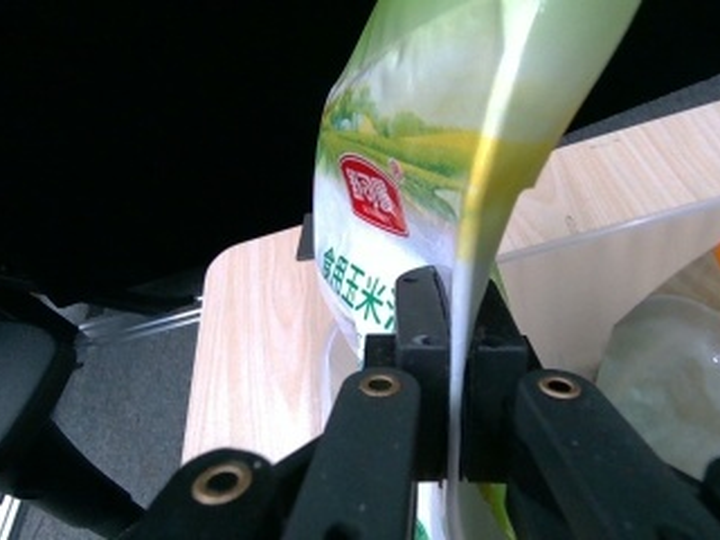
Which one's further back, the spot at (435,388) or the spot at (642,223)? the spot at (642,223)
whats closer to the camera the spot at (77,518) or the spot at (372,464) the spot at (372,464)
I'd like the distance from the camera to the spot at (691,334). Report lengths in cm. 15.2 cm
